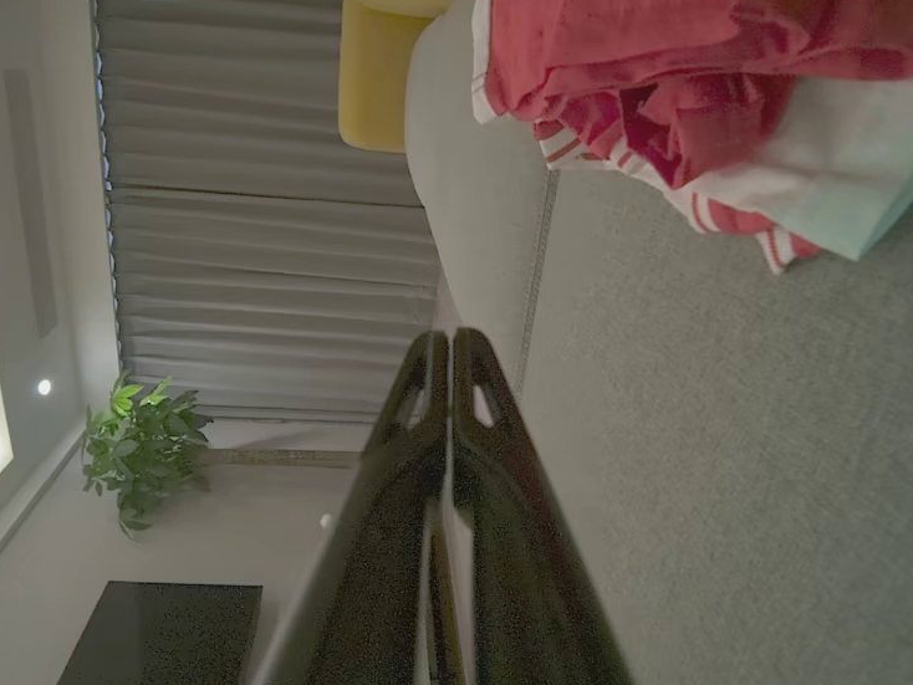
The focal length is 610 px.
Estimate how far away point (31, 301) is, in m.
3.432
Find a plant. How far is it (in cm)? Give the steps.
Position in the image: (141, 435)
Endpoints: (95, 490), (194, 400)
Apparent size = √((194 - 95)² + (490 - 400)²) = 134 px
Actual size ≈ 68.6 cm
Distance from the camera = focal length · actual size / apparent size = 610 · 68.6 / 134 = 312.3 cm
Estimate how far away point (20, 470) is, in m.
3.436
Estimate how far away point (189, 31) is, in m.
3.323
